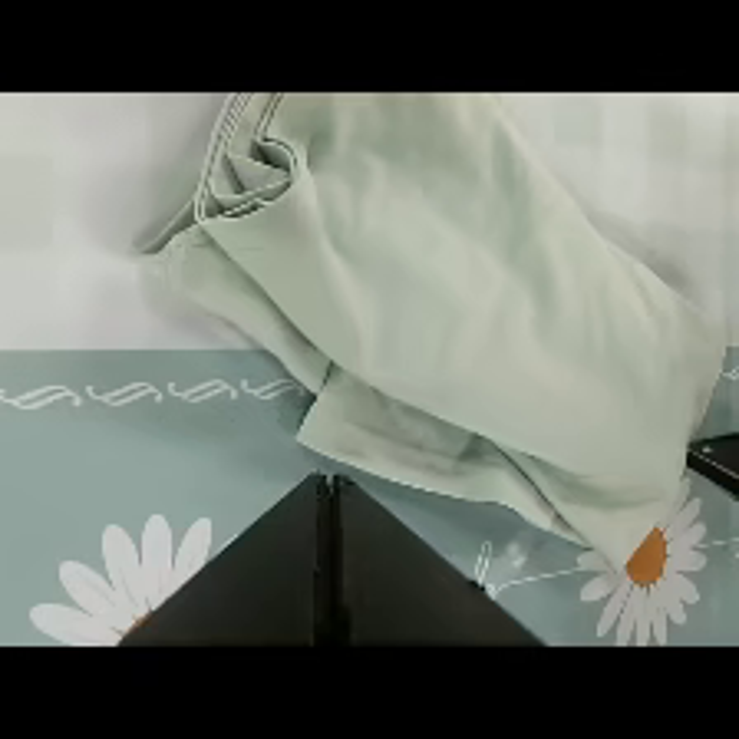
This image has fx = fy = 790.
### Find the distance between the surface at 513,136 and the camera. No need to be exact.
about 43 centimeters

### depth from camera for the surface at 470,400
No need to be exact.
about 40 centimeters

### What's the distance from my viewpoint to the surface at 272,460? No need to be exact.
about 37 centimeters

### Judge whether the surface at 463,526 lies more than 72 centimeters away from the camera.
no

